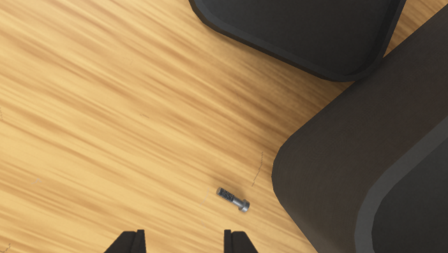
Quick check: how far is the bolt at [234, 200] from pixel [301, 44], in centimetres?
around 10.3 cm
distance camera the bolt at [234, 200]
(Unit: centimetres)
around 21.7 cm
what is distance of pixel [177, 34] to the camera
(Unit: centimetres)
around 20.1 cm
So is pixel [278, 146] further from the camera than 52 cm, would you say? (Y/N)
N
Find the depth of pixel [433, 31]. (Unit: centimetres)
around 22.2 cm
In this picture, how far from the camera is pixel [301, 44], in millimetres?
around 218 mm
